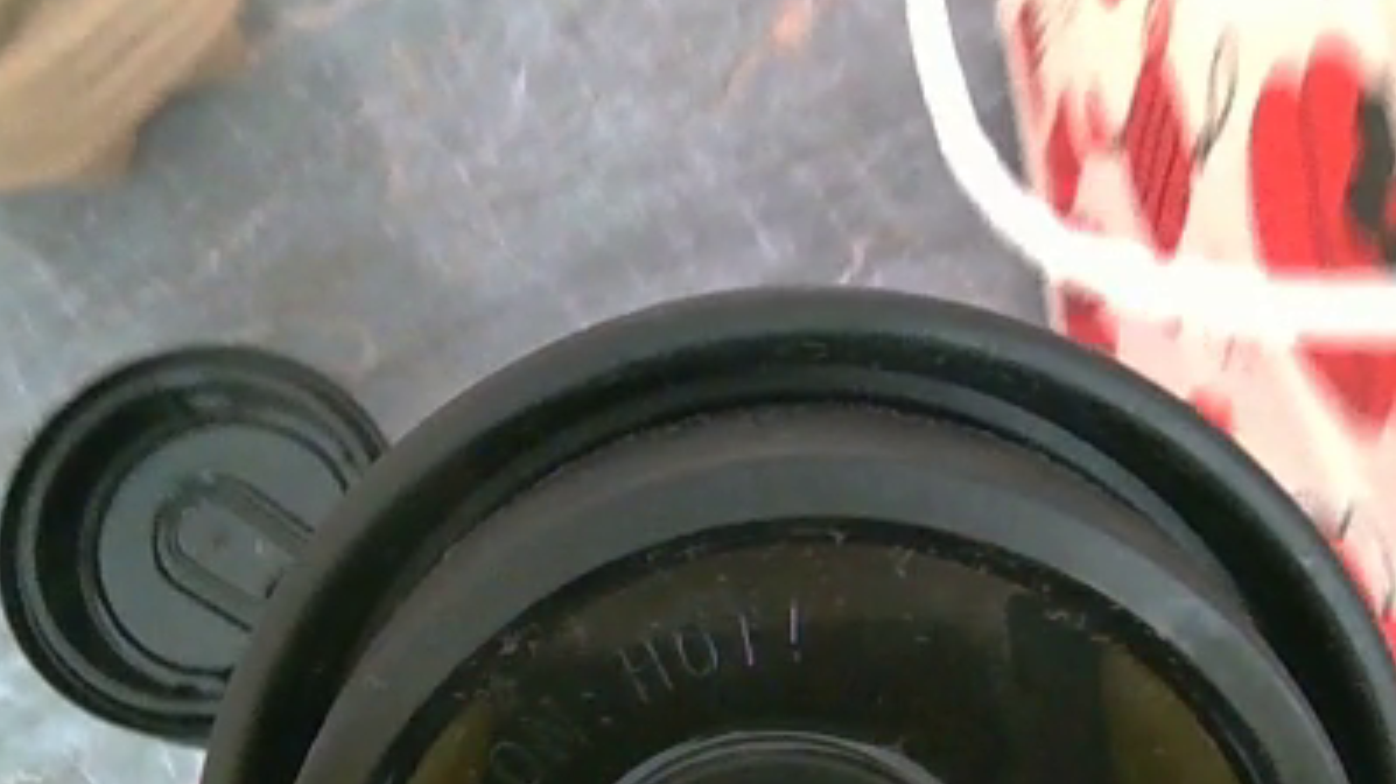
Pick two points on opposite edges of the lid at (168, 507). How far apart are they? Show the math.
Real size ≈ 8.6 cm
Edges: (57, 687), (264, 355)
Size in pixels = √((264 - 57)² + (687 - 355)²) = 391 px
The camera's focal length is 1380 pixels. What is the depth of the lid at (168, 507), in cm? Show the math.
Distance from the camera = focal length × real size / size in pixels = 1380 × 8.6 / 391 = 30.4 cm
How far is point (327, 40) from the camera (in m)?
0.402
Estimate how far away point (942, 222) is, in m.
0.400
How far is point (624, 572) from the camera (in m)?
0.082
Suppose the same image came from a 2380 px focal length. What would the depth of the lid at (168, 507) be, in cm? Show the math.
Distance from the camera = focal length × real size / size in pixels = 2380 × 8.6 / 391 = 52.3 cm
